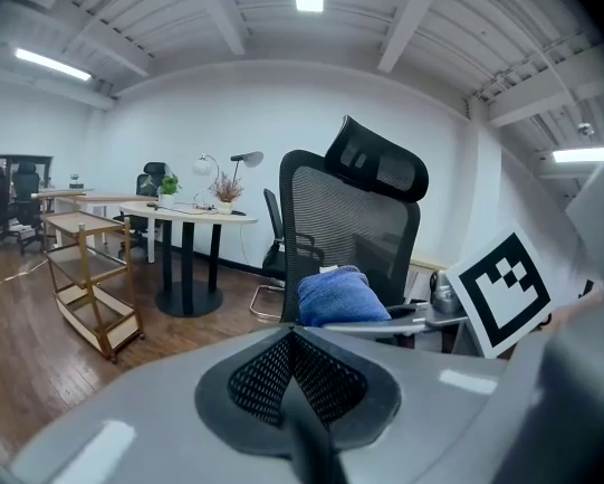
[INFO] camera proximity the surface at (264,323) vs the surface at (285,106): the surface at (264,323)
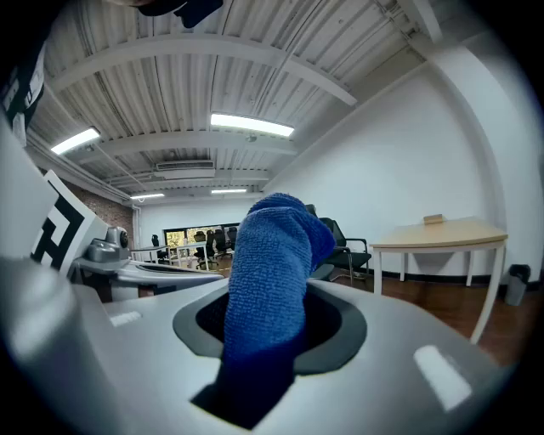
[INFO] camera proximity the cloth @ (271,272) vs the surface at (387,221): the cloth @ (271,272)
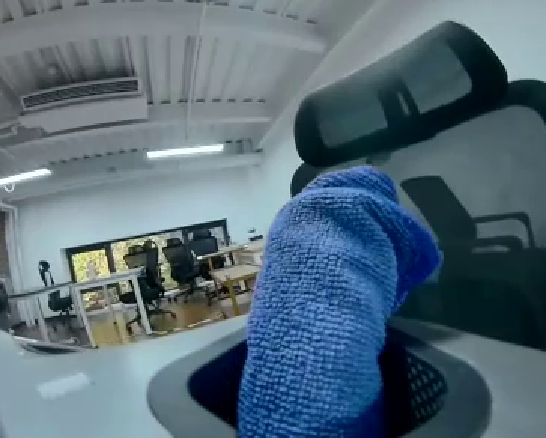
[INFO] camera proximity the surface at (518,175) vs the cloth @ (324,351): the cloth @ (324,351)
